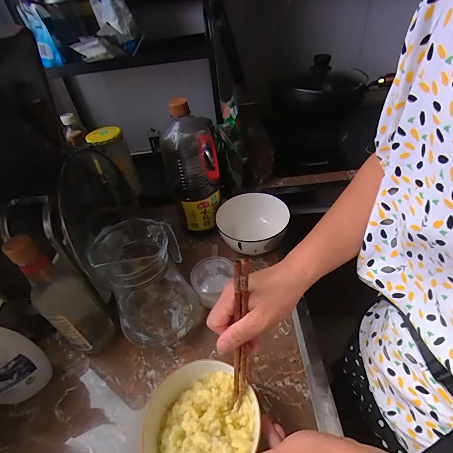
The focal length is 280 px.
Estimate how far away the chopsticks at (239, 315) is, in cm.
32.4
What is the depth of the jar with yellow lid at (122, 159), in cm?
70.9
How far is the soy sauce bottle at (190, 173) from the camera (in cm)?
58.8
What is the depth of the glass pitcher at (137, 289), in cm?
45.4
